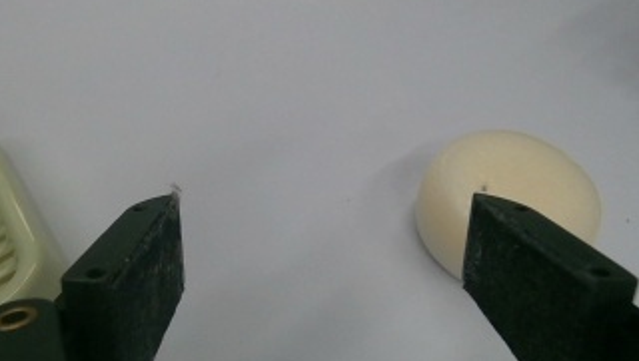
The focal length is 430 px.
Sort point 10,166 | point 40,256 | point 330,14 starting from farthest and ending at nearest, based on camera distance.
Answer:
point 330,14, point 10,166, point 40,256

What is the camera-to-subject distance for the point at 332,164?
0.217m

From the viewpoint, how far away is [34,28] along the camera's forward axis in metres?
0.265

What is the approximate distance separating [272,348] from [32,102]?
0.187 meters

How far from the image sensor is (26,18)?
270 mm

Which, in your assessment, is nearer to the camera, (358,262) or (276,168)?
(358,262)

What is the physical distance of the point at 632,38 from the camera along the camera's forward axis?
0.312 m

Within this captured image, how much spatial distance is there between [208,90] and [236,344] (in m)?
0.145

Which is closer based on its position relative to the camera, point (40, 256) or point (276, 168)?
point (40, 256)

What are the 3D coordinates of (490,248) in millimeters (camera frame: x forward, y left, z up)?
(93, -35, -14)

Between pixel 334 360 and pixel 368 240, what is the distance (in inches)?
2.15

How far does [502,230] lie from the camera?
90 millimetres

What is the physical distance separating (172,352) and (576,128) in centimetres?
23.5

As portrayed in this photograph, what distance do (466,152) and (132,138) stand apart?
15.9cm

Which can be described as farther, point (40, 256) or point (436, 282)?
point (436, 282)

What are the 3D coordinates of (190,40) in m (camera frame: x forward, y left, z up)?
(0.270, 0.082, 0.089)

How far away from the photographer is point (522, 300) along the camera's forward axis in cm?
8.4

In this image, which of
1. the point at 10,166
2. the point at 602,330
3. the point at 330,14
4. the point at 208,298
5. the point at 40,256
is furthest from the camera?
the point at 330,14

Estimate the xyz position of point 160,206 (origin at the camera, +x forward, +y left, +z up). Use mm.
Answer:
(89, 34, -6)

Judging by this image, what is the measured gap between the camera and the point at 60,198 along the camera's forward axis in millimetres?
187

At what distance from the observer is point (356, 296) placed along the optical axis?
0.570 feet

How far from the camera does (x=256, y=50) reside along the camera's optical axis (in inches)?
10.59

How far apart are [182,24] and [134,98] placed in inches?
2.97
